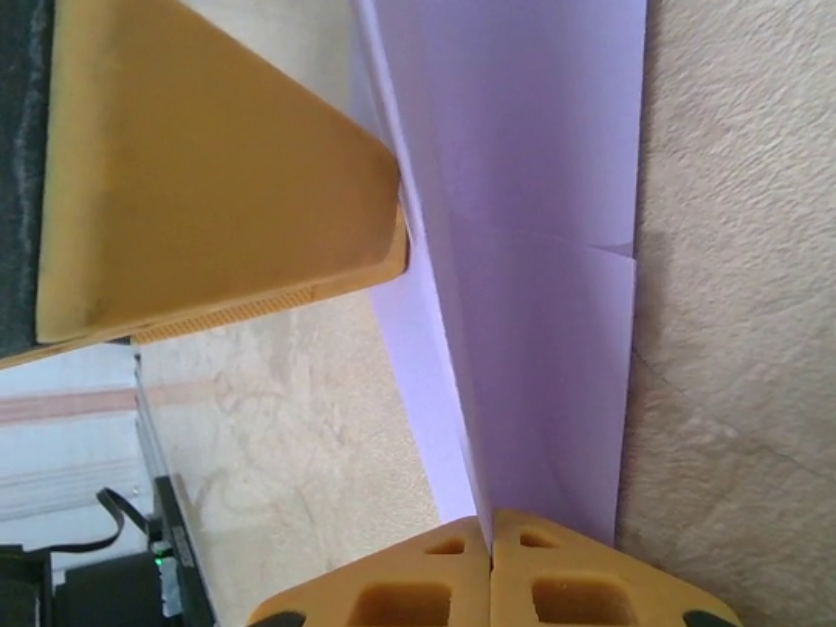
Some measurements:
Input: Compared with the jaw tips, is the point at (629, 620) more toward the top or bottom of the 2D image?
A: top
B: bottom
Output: B
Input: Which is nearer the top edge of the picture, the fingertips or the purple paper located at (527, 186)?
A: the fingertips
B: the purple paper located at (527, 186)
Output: B
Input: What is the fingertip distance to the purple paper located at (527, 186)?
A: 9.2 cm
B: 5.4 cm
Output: B
